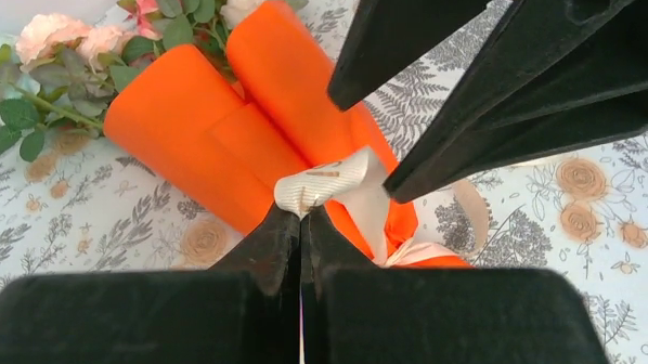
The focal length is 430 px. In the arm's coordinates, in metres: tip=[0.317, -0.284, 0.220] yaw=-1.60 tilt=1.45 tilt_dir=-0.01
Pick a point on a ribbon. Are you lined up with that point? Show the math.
Ribbon: pixel (328, 186)
Going straight down, the gripper lands at: (337, 318)
Gap right in the picture ≈ 0.012 m (as if seen from straight overhead; perspective puts the point's pixel left of the landing spot)
Gap up in the picture ≈ -0.009 m (as if seen from straight overhead; perspective puts the point's pixel above the landing spot)
Picture right, in the arm's axes = (cos(yaw), sin(yaw)) = (cos(-1.60), sin(-1.60)) = (-0.029, -1.000)
Picture up, in the arm's axes = (-sin(yaw), cos(yaw)) = (1.000, -0.029)
Move = gap right * picture right + gap up * picture up = 0.012 * (-0.029, -1.000) + (-0.009) * (1.000, -0.029) = (-0.009, -0.012) m
New position = tip + move = (0.317, -0.284) + (-0.009, -0.012) = (0.308, -0.296) m
Length of the move = sqrt((-0.009)^2 + (-0.012)^2) = 0.015 m
Lined up (within 0.02 m)? 0.015 < 0.02, so yes
